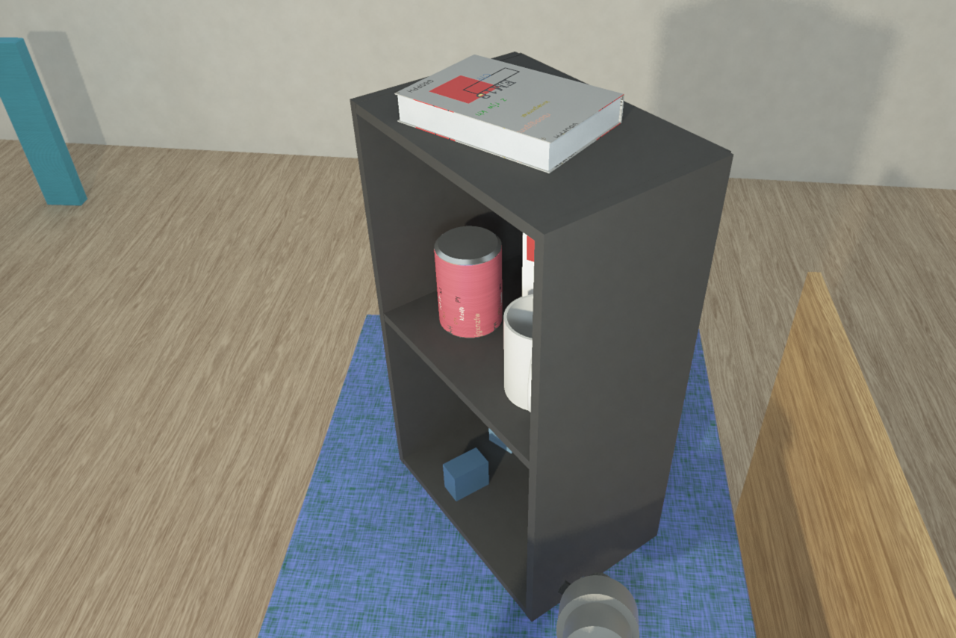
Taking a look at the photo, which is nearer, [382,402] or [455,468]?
[455,468]

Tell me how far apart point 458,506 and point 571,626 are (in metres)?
0.350

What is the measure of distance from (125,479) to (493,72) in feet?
5.852

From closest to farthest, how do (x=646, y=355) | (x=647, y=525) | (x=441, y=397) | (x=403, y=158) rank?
1. (x=646, y=355)
2. (x=403, y=158)
3. (x=647, y=525)
4. (x=441, y=397)

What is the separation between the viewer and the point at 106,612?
1777mm

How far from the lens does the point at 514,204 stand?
601 mm

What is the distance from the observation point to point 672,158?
0.652 metres

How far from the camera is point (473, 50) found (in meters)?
3.081

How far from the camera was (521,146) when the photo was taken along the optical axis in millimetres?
643

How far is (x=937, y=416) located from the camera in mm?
2175

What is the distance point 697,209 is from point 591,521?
0.381 m

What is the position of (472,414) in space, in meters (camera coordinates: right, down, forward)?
(-0.008, 0.141, 1.135)

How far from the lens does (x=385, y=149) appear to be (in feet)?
2.641

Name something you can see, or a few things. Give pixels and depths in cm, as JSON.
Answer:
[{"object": "block", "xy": [466, 474], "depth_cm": 101.2}]

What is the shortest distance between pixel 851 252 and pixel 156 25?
291.5 centimetres

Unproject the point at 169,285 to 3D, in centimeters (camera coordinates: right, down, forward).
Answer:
(-110.6, -12.2, 276.3)

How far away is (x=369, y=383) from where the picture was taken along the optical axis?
1230mm

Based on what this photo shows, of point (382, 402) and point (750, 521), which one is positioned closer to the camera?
point (382, 402)
